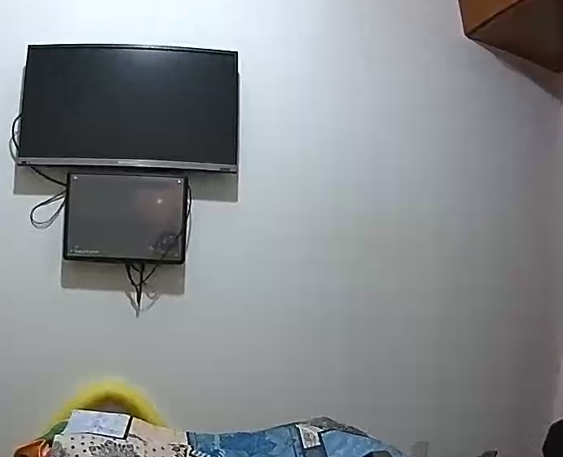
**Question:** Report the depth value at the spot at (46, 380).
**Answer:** 1.529 meters or so.

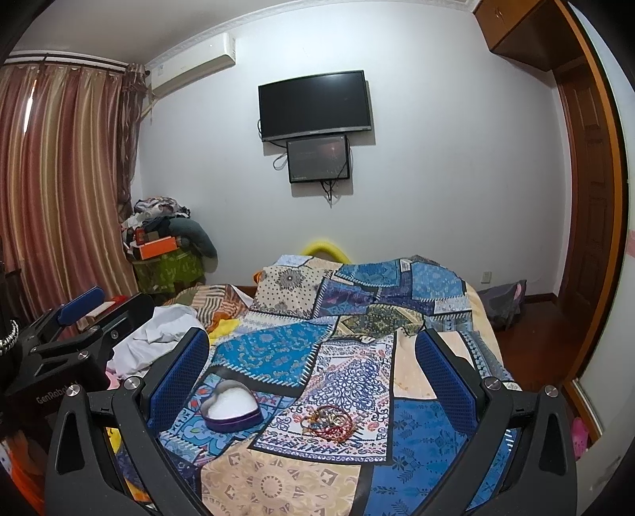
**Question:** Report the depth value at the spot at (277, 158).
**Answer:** 1.604 meters or so.

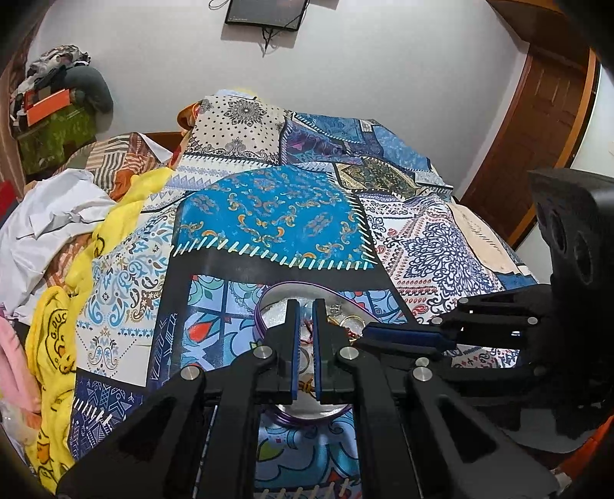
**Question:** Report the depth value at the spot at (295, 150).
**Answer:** 0.579 meters or so.

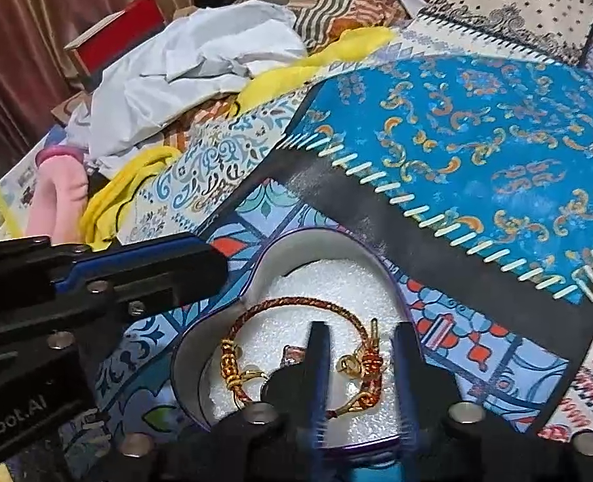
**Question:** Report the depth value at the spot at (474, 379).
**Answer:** 0.155 meters or so.

